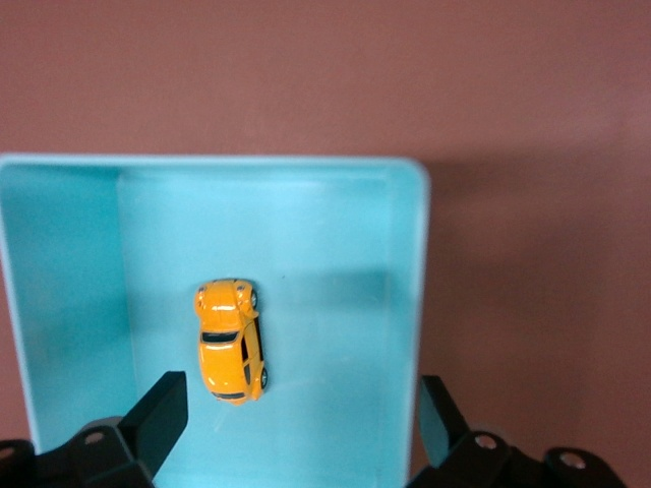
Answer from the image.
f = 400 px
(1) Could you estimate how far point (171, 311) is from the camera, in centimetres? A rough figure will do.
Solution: about 34 cm
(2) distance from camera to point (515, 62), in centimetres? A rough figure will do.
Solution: about 27 cm
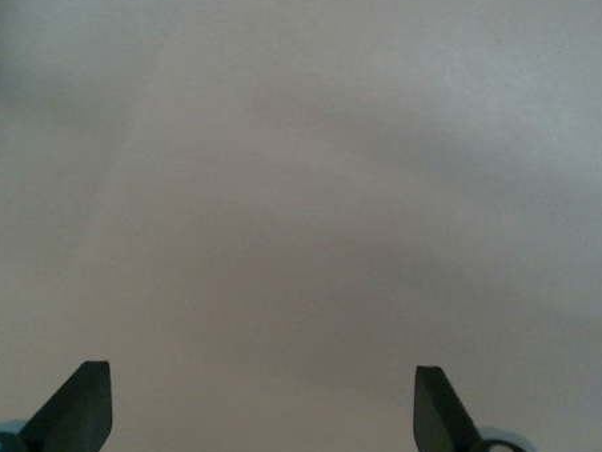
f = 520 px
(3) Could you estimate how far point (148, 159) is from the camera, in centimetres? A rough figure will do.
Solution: about 42 cm
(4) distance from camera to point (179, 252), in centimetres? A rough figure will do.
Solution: about 46 cm
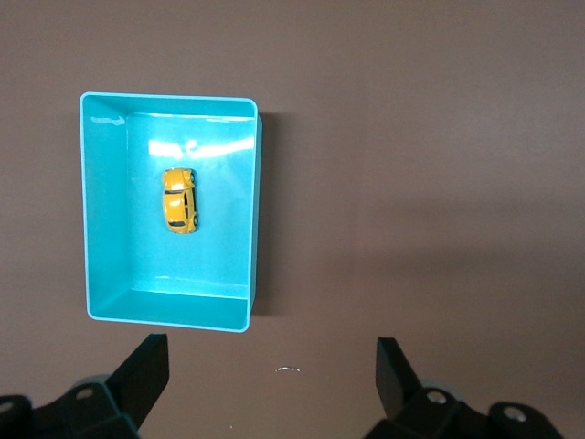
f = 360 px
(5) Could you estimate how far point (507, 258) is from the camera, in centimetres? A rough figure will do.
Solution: about 56 cm
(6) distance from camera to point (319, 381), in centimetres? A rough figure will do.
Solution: about 62 cm
